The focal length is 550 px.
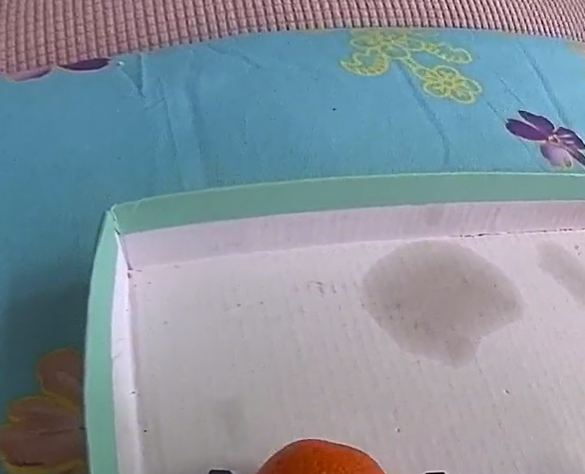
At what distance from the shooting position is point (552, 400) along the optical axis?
0.17 m

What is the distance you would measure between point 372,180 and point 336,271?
0.04 meters

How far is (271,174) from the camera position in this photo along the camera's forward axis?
22.9 centimetres

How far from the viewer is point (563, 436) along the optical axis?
0.526 ft

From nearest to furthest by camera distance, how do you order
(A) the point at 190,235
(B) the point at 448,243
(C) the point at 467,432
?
(C) the point at 467,432, (A) the point at 190,235, (B) the point at 448,243

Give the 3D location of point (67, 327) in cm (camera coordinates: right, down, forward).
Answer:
(-7.7, 2.8, 17.6)

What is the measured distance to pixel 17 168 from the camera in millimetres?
223

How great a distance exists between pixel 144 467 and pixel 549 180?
0.591ft

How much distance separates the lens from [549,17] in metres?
0.41

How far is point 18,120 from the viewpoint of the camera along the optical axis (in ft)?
0.80

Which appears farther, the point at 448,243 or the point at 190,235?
the point at 448,243

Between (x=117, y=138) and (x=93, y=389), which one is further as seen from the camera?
(x=117, y=138)

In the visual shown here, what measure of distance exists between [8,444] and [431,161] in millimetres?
205

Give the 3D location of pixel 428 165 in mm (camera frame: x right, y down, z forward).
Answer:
(61, -34, 243)

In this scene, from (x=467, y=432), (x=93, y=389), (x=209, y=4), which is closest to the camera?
(x=93, y=389)

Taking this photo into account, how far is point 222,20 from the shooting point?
33.6cm

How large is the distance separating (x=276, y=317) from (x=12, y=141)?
0.513 feet

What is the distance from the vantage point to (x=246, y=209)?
0.18 metres

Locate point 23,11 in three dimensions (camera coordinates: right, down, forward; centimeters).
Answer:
(-18.4, -16.4, 32.8)

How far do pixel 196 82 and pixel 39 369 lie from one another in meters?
0.16

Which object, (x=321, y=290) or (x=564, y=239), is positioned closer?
(x=321, y=290)

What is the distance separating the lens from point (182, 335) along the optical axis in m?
0.17

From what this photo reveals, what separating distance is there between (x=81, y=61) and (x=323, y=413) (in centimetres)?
24.0
